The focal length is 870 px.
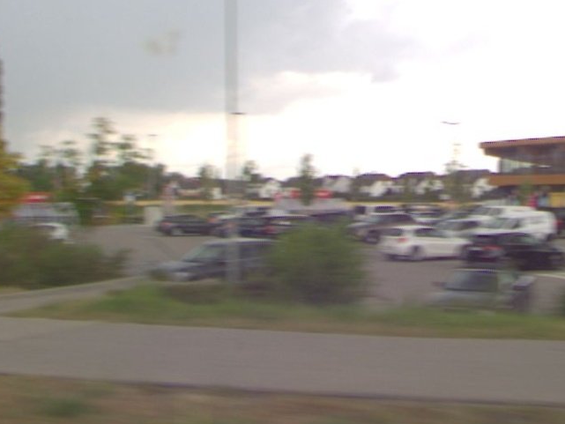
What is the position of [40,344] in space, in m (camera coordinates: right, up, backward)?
(-2.56, -1.36, -9.52)

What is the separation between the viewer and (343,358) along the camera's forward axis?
8.29 metres

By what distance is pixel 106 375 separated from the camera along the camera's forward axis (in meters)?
7.52

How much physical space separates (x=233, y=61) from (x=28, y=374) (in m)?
16.0

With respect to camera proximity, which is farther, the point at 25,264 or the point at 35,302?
the point at 25,264

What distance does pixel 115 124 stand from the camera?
21796mm

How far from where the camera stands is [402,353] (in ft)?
28.0

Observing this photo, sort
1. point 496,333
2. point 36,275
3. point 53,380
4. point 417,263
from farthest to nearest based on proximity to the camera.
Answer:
point 417,263 > point 36,275 > point 496,333 > point 53,380

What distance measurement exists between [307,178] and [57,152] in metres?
31.9

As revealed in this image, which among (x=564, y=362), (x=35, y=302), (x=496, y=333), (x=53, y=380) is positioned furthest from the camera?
(x=35, y=302)

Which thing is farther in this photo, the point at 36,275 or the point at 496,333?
the point at 36,275

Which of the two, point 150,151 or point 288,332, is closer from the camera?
point 288,332

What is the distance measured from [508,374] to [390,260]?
98.9ft

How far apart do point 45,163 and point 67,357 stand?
44.5 ft

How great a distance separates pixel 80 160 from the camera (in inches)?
823

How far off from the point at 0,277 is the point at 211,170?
48183mm

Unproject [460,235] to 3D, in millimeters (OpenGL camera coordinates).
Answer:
(8345, -1081, -39773)

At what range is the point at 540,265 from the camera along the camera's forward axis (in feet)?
104

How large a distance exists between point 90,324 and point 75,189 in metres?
11.0

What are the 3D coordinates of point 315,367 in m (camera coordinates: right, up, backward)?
(0.31, -1.35, -7.83)

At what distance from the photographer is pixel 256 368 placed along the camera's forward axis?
7833 millimetres

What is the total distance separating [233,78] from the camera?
2279cm

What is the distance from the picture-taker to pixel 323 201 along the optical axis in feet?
195
